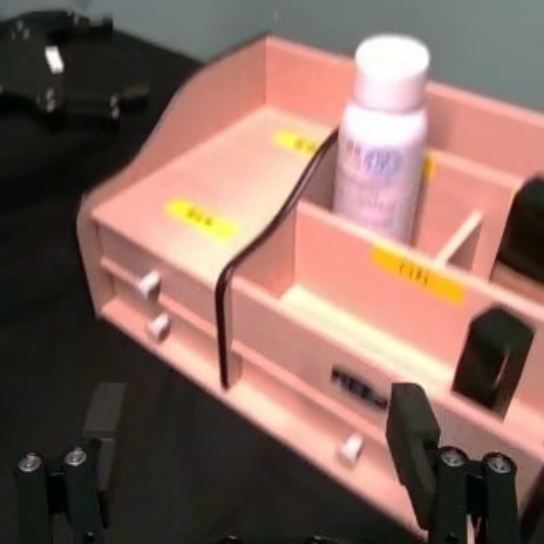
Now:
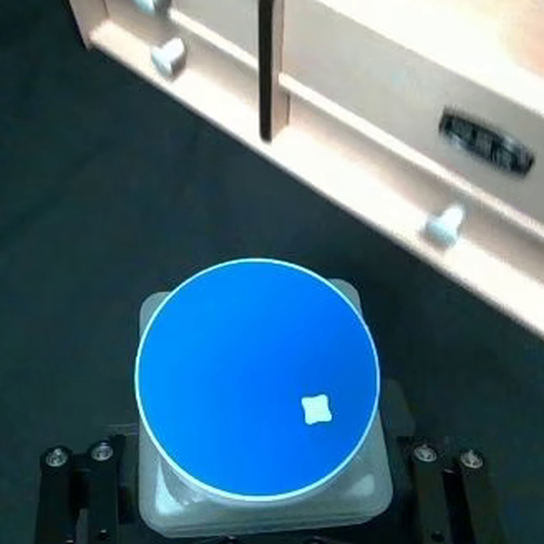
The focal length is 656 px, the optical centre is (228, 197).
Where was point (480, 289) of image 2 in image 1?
[377, 501]
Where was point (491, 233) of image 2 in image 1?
[380, 455]
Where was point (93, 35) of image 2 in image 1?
[104, 309]
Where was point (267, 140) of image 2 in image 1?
[226, 388]
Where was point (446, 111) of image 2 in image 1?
[334, 369]
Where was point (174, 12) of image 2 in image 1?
[162, 297]
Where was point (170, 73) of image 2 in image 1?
[157, 338]
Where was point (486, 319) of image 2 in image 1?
[383, 525]
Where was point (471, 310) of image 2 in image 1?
[372, 519]
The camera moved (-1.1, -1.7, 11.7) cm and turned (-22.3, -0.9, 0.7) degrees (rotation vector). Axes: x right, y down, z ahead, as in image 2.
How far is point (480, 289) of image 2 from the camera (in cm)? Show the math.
In image 1: (377, 501)
Lens distortion: small
Without the rotation = (377, 501) rotated by (22.3, 0.9, -0.7) degrees = (376, 225)
Shift in x = 376 - 480 = -104 px
Pixels from centre = 376 - 228 = 148 px
Depth = (focal length × move right - pixels from centre × move ahead) / shift = (656 × (-1.1) - 148 × 11.7) / (-104) = (-721.6 - 1731.6) / (-104) = -2453.2 / (-104) = 23.6 cm
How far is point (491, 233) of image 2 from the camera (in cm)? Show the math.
In image 1: (380, 455)
Lens distortion: small
Without the rotation = (380, 455) rotated by (22.3, 0.9, -0.7) degrees = (382, 186)
Shift in x = 382 - 491 = -109 px
Pixels from centre = 382 - 228 = 154 px
Depth = (focal length × move right - pixels from centre × move ahead) / shift = (656 × (-1.1) - 154 × 11.7) / (-109) = (-721.6 - 1801.8) / (-109) = -2523.4 / (-109) = 23.2 cm
